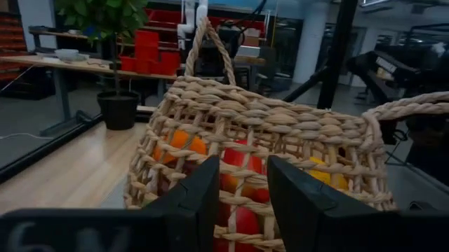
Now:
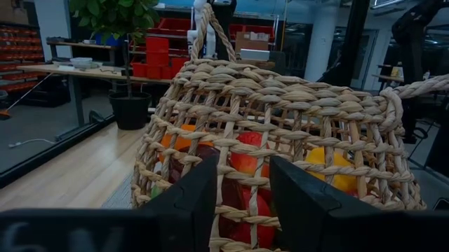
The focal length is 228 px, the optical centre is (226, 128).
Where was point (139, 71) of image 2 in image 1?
[128, 65]
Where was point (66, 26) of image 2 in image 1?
[50, 15]
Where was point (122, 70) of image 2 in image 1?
[110, 63]
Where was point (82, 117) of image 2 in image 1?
[68, 111]
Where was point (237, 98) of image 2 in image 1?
[222, 119]
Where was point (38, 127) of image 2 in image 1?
[22, 120]
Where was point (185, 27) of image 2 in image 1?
[175, 20]
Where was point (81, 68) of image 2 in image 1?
[67, 61]
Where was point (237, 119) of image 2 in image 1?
[221, 140]
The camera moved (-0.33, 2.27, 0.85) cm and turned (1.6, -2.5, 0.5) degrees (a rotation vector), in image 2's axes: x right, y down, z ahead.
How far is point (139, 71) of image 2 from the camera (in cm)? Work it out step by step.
In image 1: (128, 65)
Lens distortion: small
With the camera's turn undone = (128, 65) rotated by (-1.6, 2.5, -0.5) degrees = (140, 74)
Disparity in y = 74 - 71 = 3 px, too small to triangulate
Depth by eye ≈ 220.7 cm
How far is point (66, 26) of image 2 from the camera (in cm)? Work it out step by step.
In image 1: (50, 15)
Lens distortion: small
With the camera's turn undone = (50, 15) rotated by (-1.6, 2.5, -0.5) degrees = (67, 28)
Disparity in y = 28 - 26 = 2 px, too small to triangulate
Depth by eye ≈ 429.0 cm
